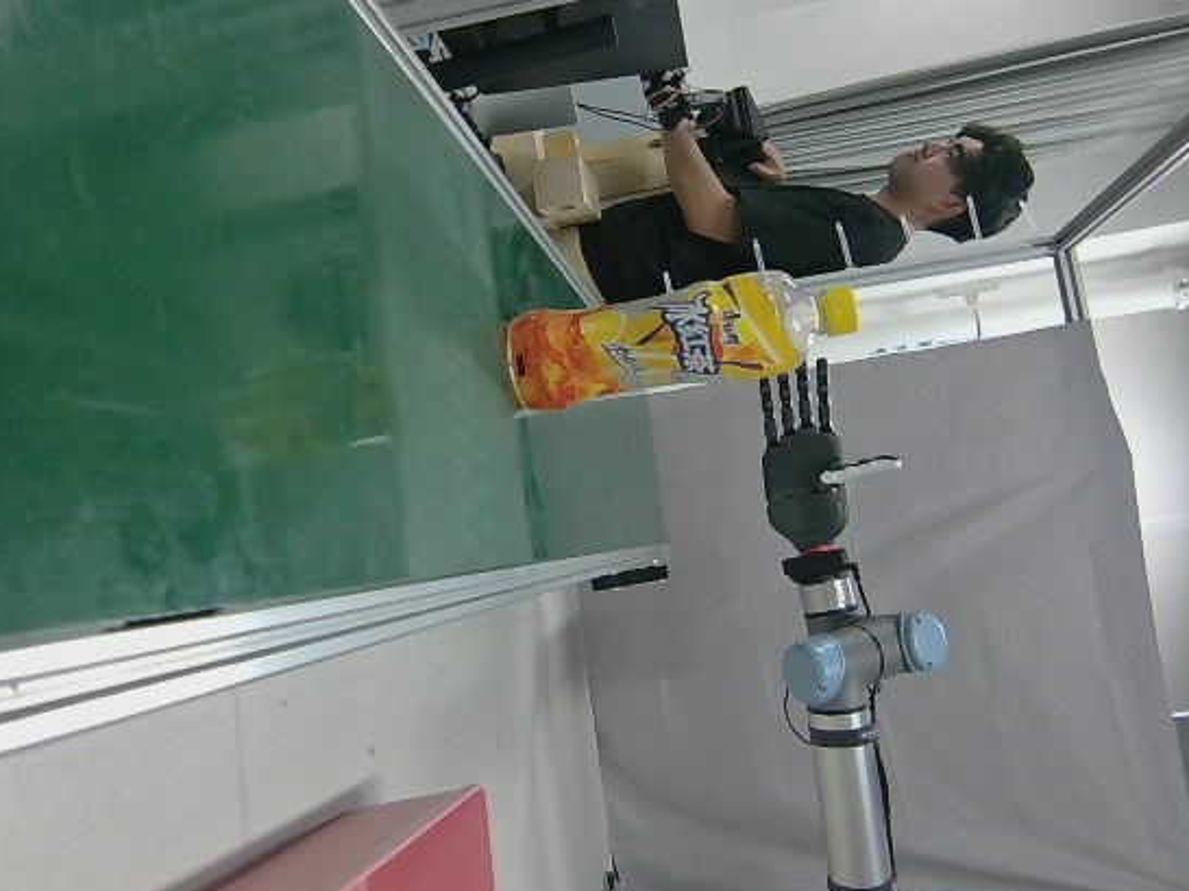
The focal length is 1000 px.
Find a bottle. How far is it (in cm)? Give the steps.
Position in the image: (750, 327)
Edge pixels: (674, 292), (689, 380)
Size in pixels = sqrt((689 - 674)^2 + (380 - 292)^2) = 89 px
Physical size: about 5.9 cm
Distance = focal length * physical size / size in pixels = 1000 * 5.9 / 89 = 66.3 cm
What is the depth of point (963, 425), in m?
1.674
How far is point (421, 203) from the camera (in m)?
0.487
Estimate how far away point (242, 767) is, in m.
0.635
